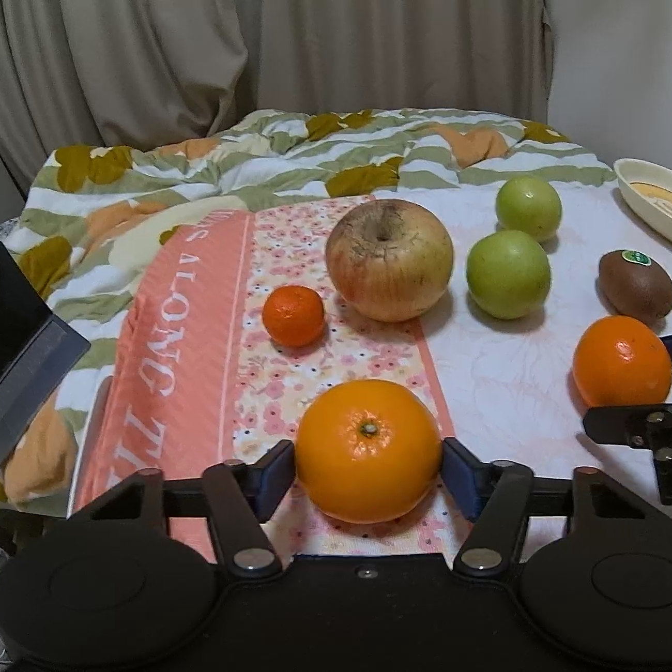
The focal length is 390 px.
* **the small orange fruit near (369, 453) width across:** 0.054 m
